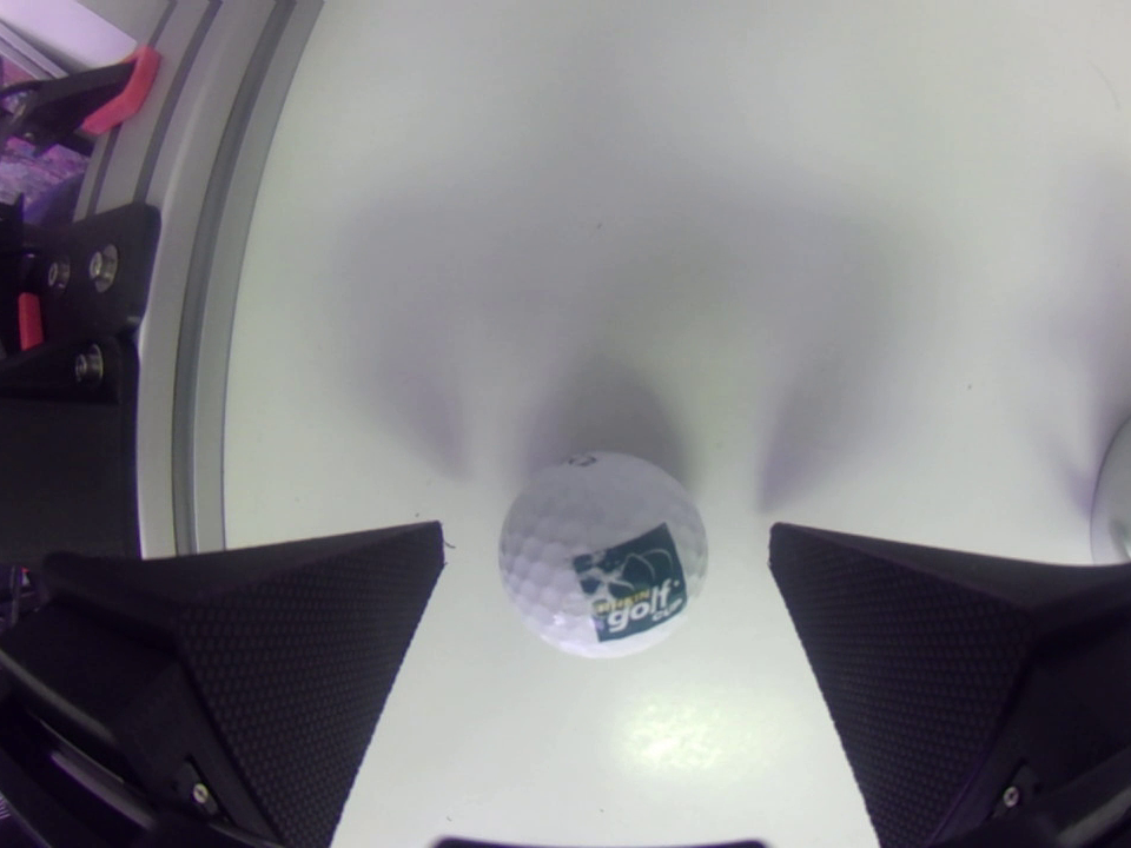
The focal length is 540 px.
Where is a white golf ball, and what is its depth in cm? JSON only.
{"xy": [604, 537], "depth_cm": 9.1}
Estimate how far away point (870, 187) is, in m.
0.126
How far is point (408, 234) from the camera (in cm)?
13.9
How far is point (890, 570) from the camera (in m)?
0.068
